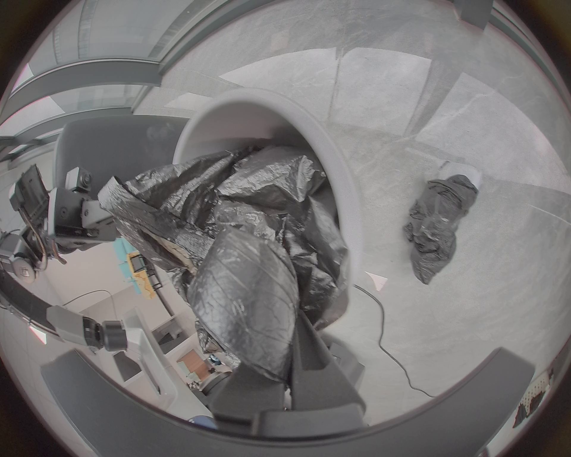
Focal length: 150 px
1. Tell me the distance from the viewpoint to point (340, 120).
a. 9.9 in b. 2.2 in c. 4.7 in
a
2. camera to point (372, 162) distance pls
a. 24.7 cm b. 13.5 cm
a
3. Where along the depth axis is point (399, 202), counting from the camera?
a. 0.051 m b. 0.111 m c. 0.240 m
c
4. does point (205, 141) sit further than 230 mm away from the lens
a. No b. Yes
a
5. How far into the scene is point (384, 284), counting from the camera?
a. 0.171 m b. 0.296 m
b
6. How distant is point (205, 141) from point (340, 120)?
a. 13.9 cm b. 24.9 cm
b
